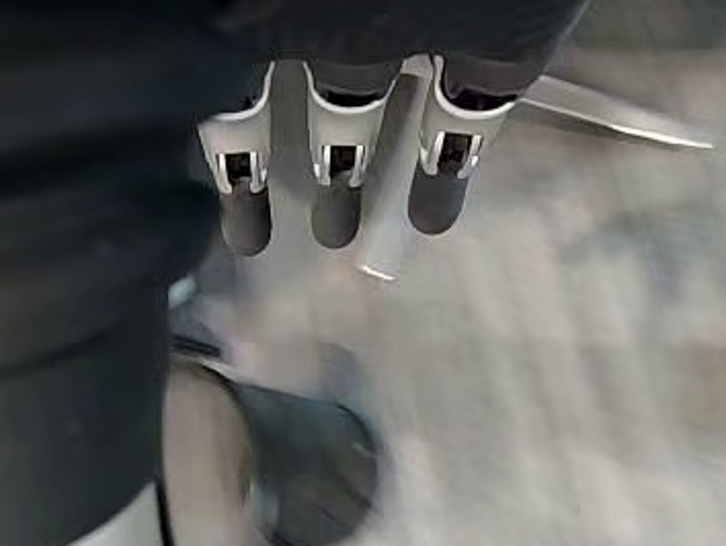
The distance from the camera to the point at (290, 35) is 6.8 centimetres.
The point at (308, 1) appears at a camera distance of 6.2 centimetres.
The camera is separated from the point at (230, 310) by 82.3 centimetres.
The camera's distance to the point at (392, 7) comes out to 6.8 centimetres.
The real-world distance between the point at (230, 310) and the point at (76, 380) is approximately 78.5 centimetres.
From the viewpoint of this photo, the point at (320, 224) is 17.6 centimetres away.
The estimated depth of the point at (144, 499) from the camera is 6.3 centimetres.
The distance between the lens and the point at (76, 380) is 5.4 centimetres.
